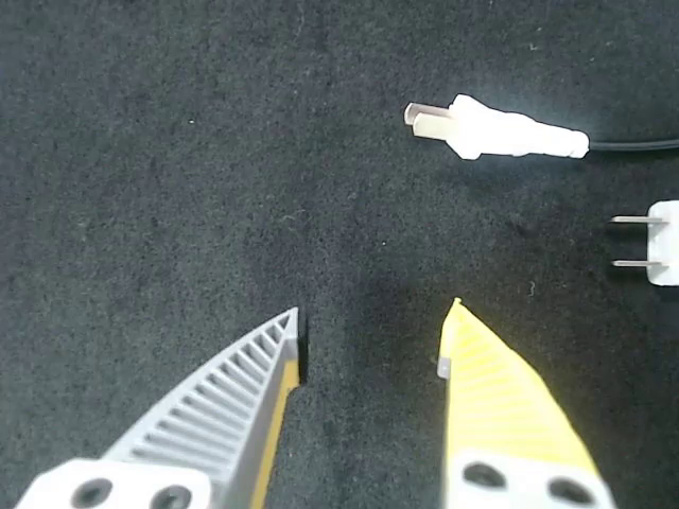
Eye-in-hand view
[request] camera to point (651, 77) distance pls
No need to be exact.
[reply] approx. 15 cm
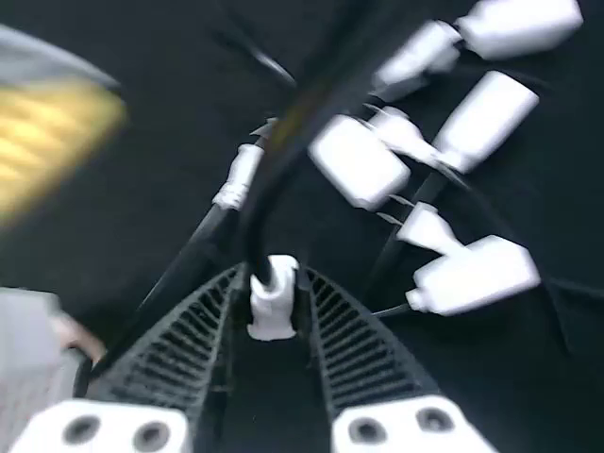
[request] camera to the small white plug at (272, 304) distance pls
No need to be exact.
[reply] approx. 12 cm
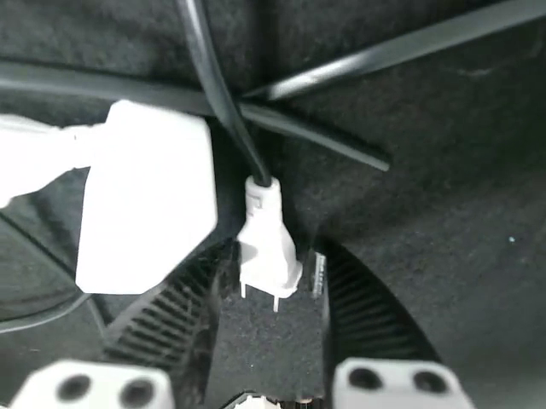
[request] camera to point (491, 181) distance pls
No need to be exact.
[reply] approx. 10 cm
